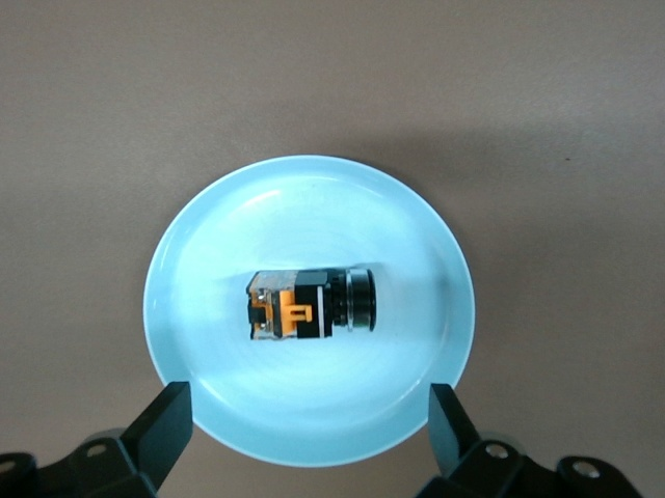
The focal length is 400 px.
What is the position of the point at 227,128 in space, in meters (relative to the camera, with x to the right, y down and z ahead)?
(-0.060, -0.070, 0.222)

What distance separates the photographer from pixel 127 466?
0.318 ft

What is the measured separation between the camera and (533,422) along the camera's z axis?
10.38 inches

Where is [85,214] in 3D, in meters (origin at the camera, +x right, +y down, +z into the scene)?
(-0.145, -0.023, 0.232)

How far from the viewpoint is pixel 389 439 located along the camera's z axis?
0.246m

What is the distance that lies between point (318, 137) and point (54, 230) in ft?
0.537

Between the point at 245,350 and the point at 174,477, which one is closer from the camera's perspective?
the point at 245,350

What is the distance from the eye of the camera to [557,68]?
0.217m

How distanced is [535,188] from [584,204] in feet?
0.103

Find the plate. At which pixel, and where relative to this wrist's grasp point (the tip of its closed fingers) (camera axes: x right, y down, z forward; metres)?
(313, 202), offset (-0.002, -0.090, 0.059)

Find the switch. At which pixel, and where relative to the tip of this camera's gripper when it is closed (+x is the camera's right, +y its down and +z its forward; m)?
(307,305), offset (-0.004, -0.036, 0.042)

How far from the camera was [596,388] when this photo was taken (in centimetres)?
25.9

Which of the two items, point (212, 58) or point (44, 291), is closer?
point (212, 58)

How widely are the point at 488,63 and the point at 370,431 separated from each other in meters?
0.226

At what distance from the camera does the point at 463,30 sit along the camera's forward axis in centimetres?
21.3

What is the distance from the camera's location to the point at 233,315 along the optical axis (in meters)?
0.239

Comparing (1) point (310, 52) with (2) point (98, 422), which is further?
(2) point (98, 422)

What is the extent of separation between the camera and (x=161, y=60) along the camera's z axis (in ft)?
0.704

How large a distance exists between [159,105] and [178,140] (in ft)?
0.068
